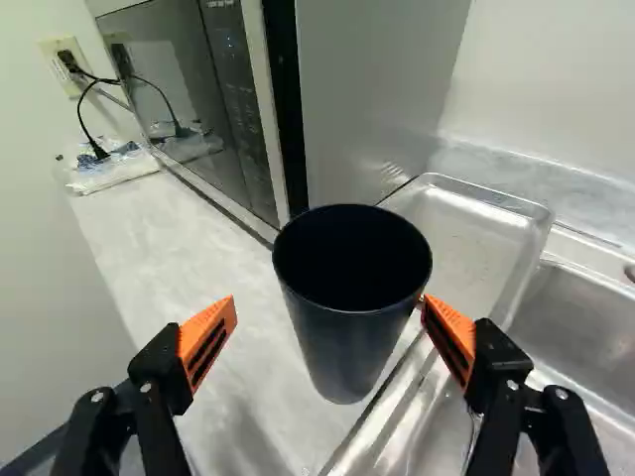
Question: Roughly how far is the spot at <186, 86> from the spot at <495, 381> in the actual scene? Give it in inches.
Answer: 15.1 inches

Question: what is distance between the spot at <461, 301> and the shallow metal tray at <531, 223>
Give it in inches.
Answer: 9.6 inches

Question: In terms of distance from the camera, does the spot at <150, 37> exceed the shallow metal tray at <531, 223>?
Answer: no

